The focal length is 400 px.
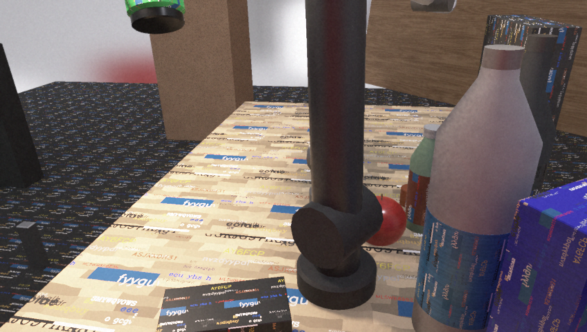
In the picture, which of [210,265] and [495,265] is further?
[210,265]

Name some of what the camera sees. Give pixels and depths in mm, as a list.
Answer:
- bottle (475,196): 346 mm
- jar (156,15): 560 mm

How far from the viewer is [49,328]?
0.472m

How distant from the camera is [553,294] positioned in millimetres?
281

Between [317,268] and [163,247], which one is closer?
[317,268]

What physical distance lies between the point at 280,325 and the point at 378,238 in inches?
9.30

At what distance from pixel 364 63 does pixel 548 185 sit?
2.592 m

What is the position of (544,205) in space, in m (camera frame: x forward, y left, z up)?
(0.284, -0.178, -0.028)

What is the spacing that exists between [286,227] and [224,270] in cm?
13.7

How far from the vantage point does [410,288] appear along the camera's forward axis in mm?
519

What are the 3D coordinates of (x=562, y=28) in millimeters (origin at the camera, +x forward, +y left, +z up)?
(494, -332, 170)

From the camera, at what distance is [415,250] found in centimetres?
59.1

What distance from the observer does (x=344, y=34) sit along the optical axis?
376 mm

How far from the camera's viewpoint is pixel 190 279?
54.5cm

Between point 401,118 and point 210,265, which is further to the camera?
point 401,118

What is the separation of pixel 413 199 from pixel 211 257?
317mm

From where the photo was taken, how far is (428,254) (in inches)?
15.99

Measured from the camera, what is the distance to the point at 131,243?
62.4 cm
